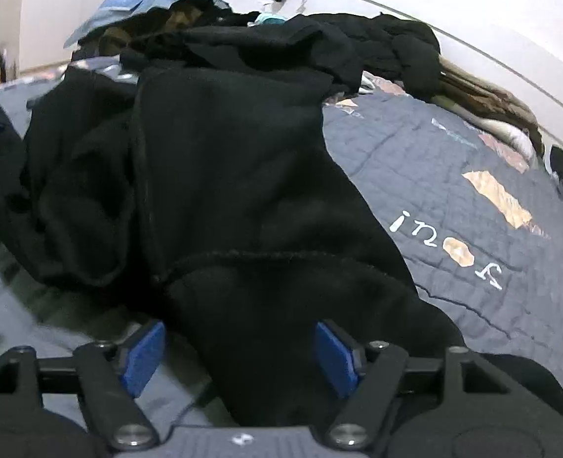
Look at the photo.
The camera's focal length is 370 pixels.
Input: Which lies at the greater depth: pixel column 325, row 190 or the bedspread near column 467, row 304?
Output: bedspread near column 467, row 304
Input: ok so the black garment near column 235, row 185 and pixel column 366, row 162, which one is further away from the camera in this shot
Output: pixel column 366, row 162
Input: Can you tell how far pixel column 88, row 253 is from the camera, in cm?
Output: 22.7
Input: From this vantage point, how far off is pixel column 5, row 139, in cm?
Output: 27.8
Input: What's the depth to the white headboard near column 517, row 71, in cm?
Output: 134.1
Input: depth from camera for pixel column 318, row 41
Give it in cm.
Output: 77.8
